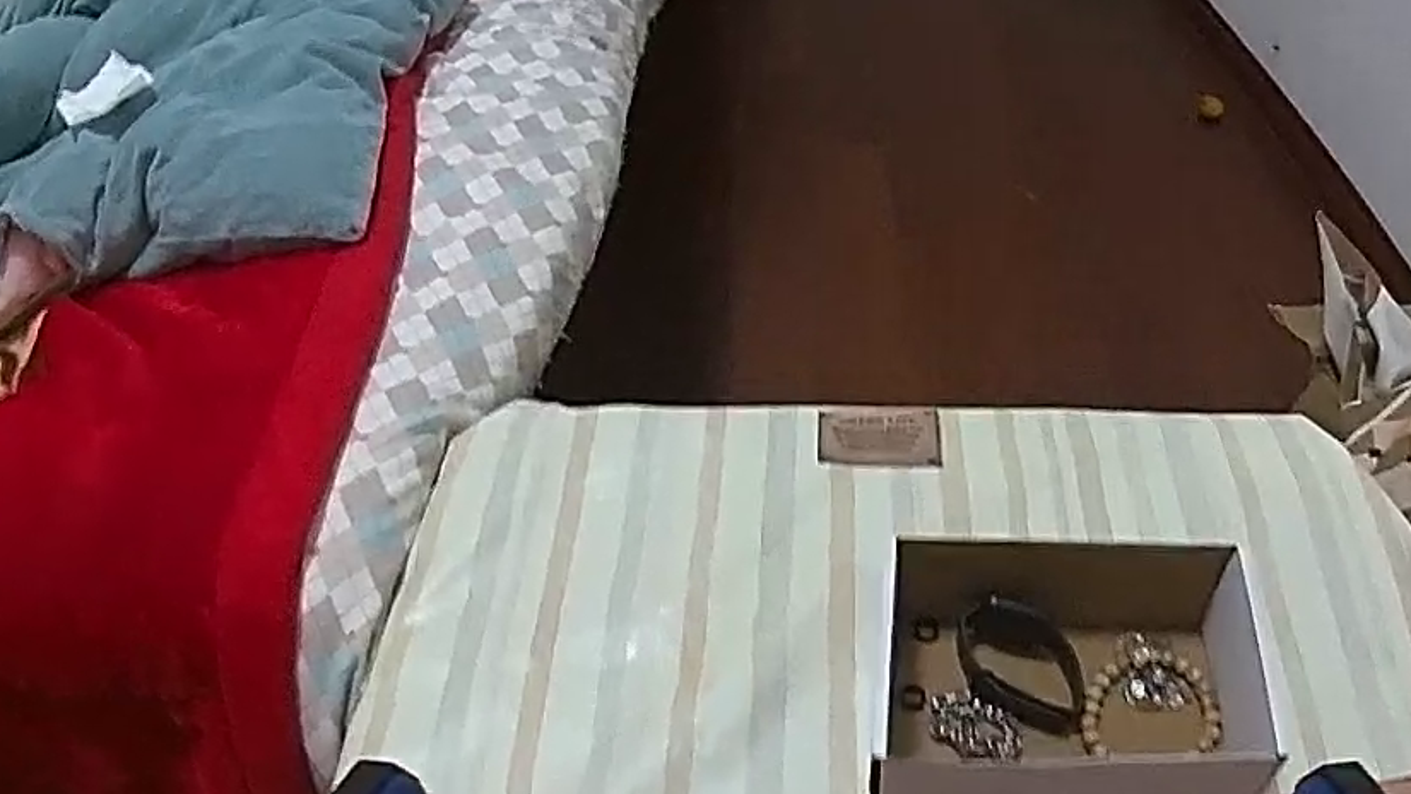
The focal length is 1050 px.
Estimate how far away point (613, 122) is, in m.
0.976
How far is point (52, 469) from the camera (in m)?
0.548
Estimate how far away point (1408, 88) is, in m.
1.327
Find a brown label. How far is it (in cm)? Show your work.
Pixel: (857, 433)
Edge pixels: (820, 438), (939, 438)
Apparent span = 939 - 820 = 119 px
True span ≈ 7.4 cm
Depth = focal length * true span / apparent span = 1050 * 7.4 / 119 = 65.3 cm
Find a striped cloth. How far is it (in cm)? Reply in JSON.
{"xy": [649, 603], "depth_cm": 56.6}
